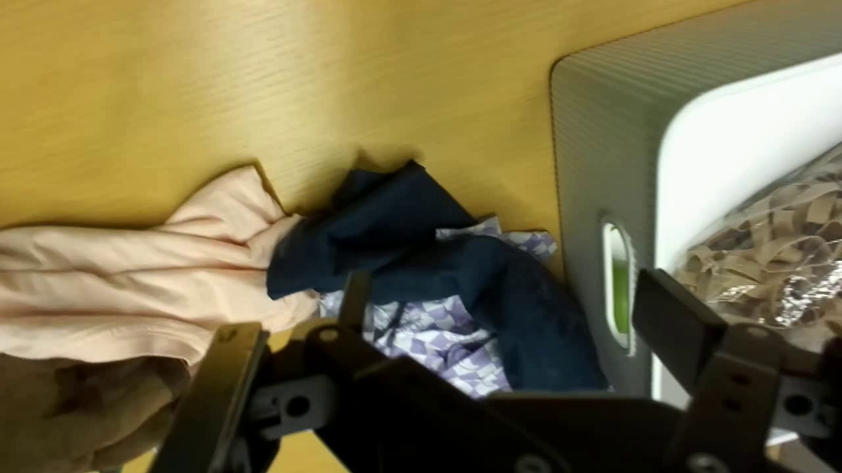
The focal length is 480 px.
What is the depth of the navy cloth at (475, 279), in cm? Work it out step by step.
True span: about 22.8 cm
Edge pixels: (313, 218), (584, 321)
Span in the image = sqrt((584 - 313)^2 + (321 - 218)^2) = 290 px
Distance = focal length * true span / span in the image = 480 * 22.8 / 290 = 37.7 cm
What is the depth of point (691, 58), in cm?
27.6
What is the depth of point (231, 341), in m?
0.107
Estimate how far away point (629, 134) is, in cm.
25.6
